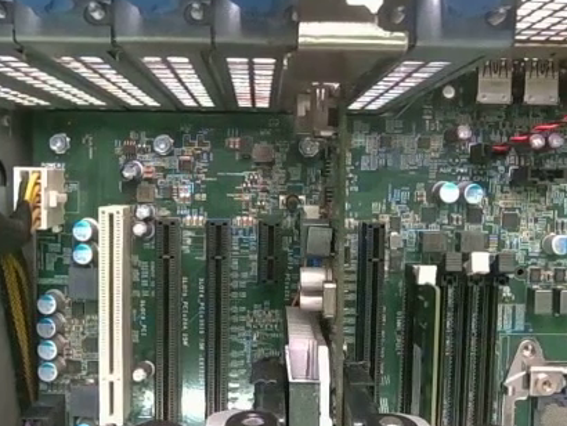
[request] From this vantage point, how far off is pixel (x=419, y=195)? (in centimetres)
[reply] 22.3 cm
[request] How far does pixel (x=31, y=122) lie from the point of view of this shot? (in centimetres)
[reply] 21.5 cm
[request] Check whether pixel (x=416, y=53) lies at a greater depth than pixel (x=414, y=223).
[reply] no
[request] In this picture, how far from the camera is pixel (x=538, y=80)? (in centimetres)
[reply] 20.6 cm
[request] Checking: how far is pixel (x=549, y=93) from my camera right now? (in centimetres)
[reply] 20.7 cm
[request] Estimate depth: pixel (x=75, y=372). (in centimetres)
[reply] 22.0 cm
